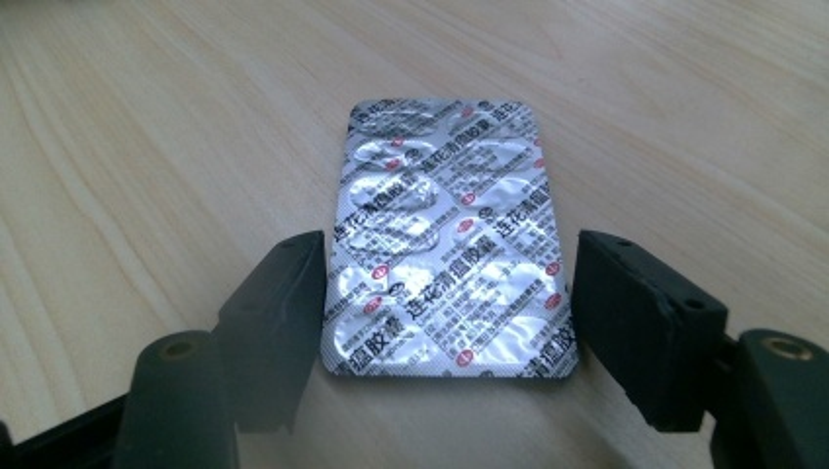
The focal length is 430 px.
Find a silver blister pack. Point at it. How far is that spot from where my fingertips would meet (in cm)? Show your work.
Where the fingertips would meet: at (447, 258), depth ≈ 11.2 cm
Silver blister pack: at (446, 301), depth ≈ 8.8 cm
Ahead = object depth − fingertip depth = 8.8 − 11.2 = -2.4 cm
Right of the fingertips ≈ -0.2 cm
Down from the fingertips ≈ 0.8 cm
Distance = √(ahead² + right² + down²) = √((-2.4)² + (-0.2)² + 0.8²) = 2.5 cm
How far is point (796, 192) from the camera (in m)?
0.127
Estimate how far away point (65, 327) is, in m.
0.108
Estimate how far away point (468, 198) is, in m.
0.099
